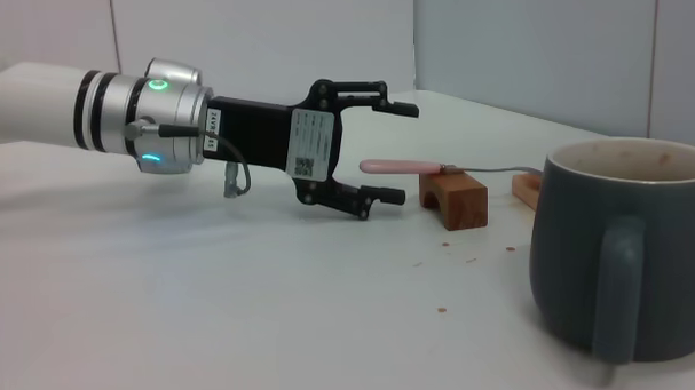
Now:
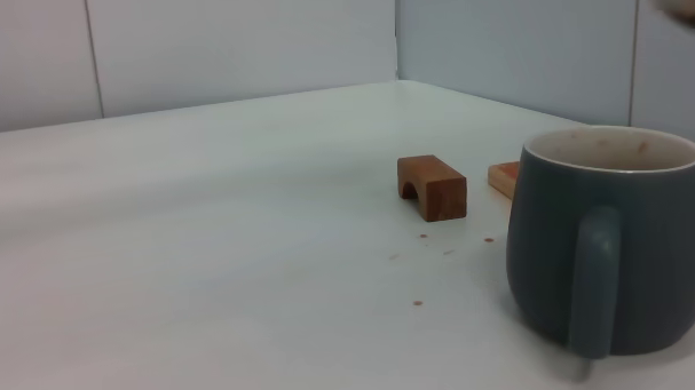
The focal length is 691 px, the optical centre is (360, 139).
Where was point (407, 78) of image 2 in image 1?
[425, 87]
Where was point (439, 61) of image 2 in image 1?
[456, 71]
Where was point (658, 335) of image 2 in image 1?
[680, 343]
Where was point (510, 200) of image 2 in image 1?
[532, 210]
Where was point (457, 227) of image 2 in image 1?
[478, 235]
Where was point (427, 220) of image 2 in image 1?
[449, 229]
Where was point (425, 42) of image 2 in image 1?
[443, 53]
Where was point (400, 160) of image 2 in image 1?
[421, 170]
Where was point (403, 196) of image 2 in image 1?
[425, 205]
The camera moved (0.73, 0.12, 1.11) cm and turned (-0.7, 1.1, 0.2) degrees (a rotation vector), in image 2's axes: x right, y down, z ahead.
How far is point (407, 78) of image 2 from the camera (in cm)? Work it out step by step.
Same point in image 1: (425, 87)
Lens distortion: small
Without the rotation = (425, 87) rotated by (0.7, -1.1, -0.2) degrees = (412, 78)
Parallax in x = 412 - 407 = 5 px, too small to triangulate
Estimated depth ≈ 99.0 cm
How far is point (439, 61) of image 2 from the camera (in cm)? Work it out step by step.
Same point in image 1: (456, 71)
Lens distortion: small
Without the rotation = (456, 71) rotated by (0.7, -1.1, -0.2) degrees = (442, 62)
Parallax in x = 442 - 439 = 3 px, too small to triangulate
Estimated depth ≈ 92.0 cm
